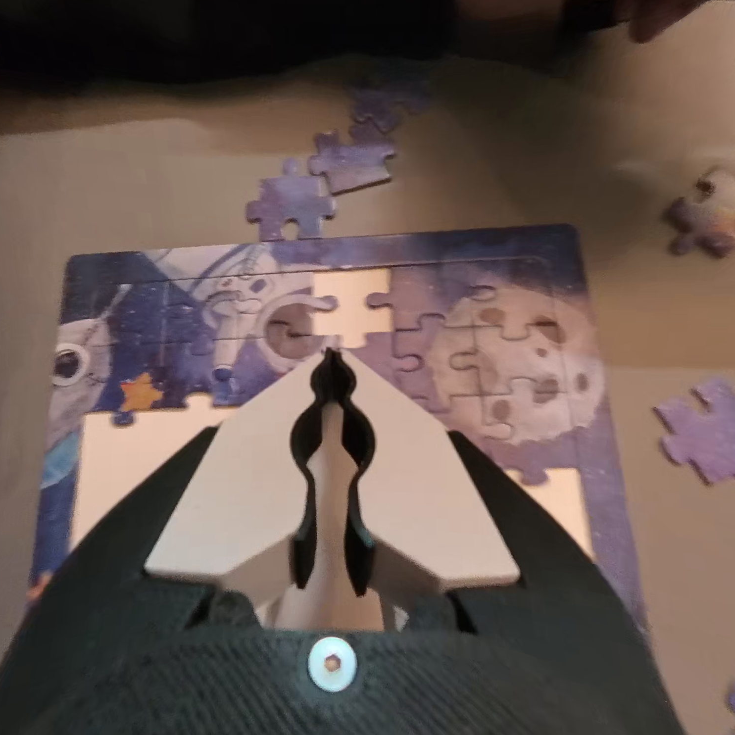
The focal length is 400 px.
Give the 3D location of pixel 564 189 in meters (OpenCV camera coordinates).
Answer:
(0.081, -0.073, 0.179)

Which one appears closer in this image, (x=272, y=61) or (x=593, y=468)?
(x=593, y=468)

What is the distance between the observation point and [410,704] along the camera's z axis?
0.045 metres

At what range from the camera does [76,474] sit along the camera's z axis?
0.145 metres

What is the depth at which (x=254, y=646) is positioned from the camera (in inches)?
1.90

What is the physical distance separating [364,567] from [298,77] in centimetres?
21.3

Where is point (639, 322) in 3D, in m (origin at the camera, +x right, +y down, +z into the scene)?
(0.103, -0.016, 0.164)

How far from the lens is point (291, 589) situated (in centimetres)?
13.6

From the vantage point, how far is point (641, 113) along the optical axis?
18.9 cm

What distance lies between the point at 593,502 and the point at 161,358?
0.172 metres

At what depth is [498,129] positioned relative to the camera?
186 millimetres

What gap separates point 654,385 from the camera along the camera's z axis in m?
0.158

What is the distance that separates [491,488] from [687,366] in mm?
124

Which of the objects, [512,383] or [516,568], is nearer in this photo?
[516,568]

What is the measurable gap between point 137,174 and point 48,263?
56mm

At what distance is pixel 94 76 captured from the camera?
193 mm

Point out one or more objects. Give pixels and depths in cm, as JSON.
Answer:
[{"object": "puzzle tray", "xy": [600, 505], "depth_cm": 14.6}]

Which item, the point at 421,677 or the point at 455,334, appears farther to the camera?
the point at 455,334
